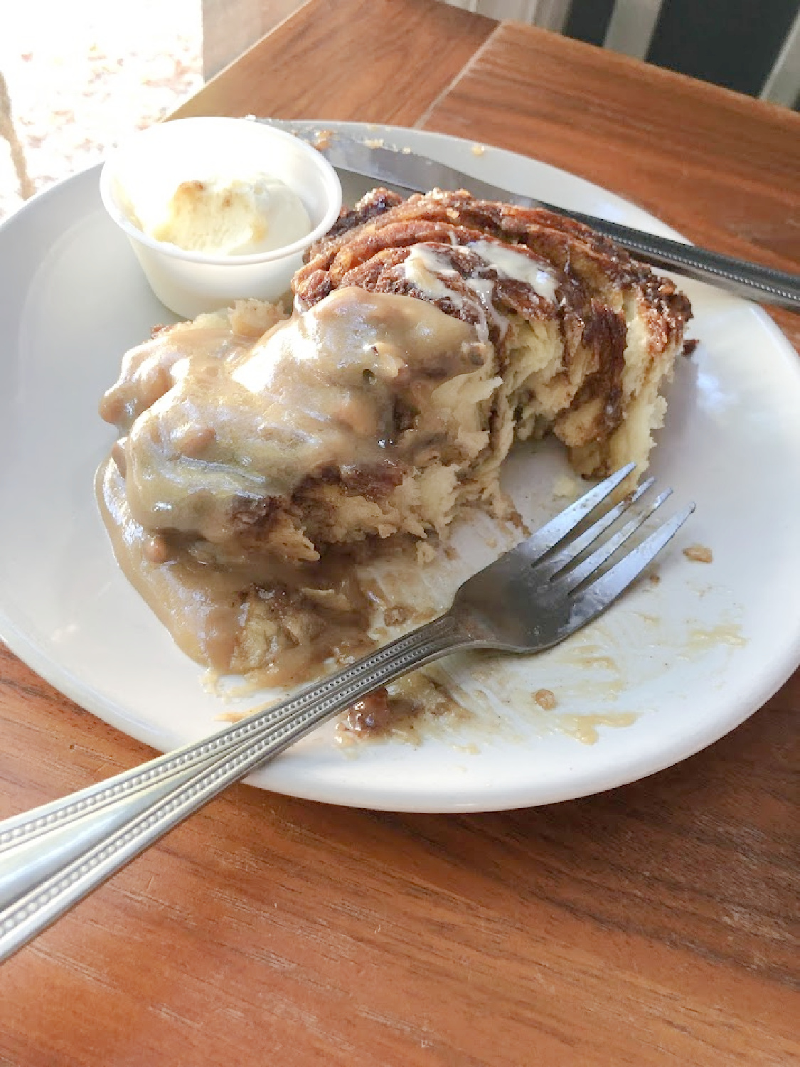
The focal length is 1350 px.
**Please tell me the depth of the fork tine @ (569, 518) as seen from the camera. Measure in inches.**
13 inches

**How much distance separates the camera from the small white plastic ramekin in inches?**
15 inches

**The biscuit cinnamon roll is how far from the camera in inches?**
12 inches

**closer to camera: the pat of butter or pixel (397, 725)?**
pixel (397, 725)

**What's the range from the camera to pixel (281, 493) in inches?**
12 inches

